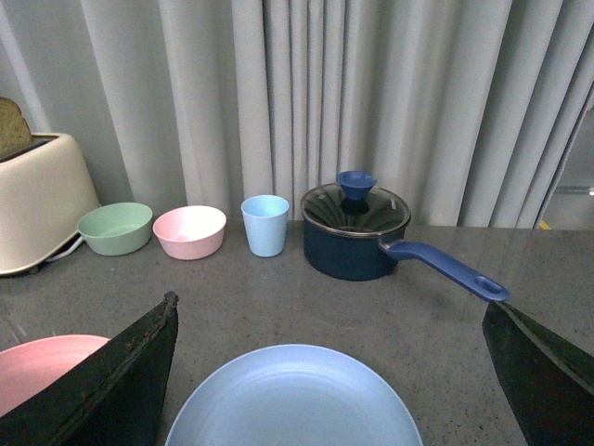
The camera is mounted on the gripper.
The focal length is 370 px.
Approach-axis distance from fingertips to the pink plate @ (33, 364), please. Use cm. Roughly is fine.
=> 19 cm
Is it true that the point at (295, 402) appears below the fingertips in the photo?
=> Yes
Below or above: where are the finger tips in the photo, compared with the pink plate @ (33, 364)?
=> Above
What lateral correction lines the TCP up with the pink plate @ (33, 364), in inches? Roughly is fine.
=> Left by 11 in
